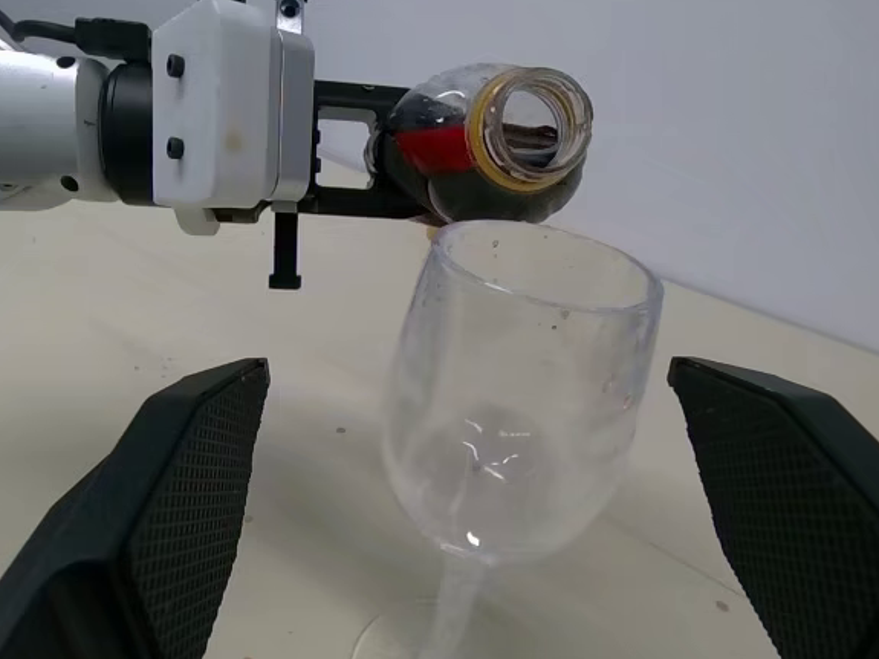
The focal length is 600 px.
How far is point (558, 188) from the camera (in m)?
0.17
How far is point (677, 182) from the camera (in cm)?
59.4
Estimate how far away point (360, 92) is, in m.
0.20
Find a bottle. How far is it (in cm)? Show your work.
Position in the image: (488, 139)
Edge pixels: (480, 64), (480, 217)
Apparent span = 217 − 64 = 153 px
Actual span ≈ 4.3 cm
Distance from the camera = focal length × actual span ÷ apparent span = 600 × 4.3 ÷ 153 = 16.9 cm
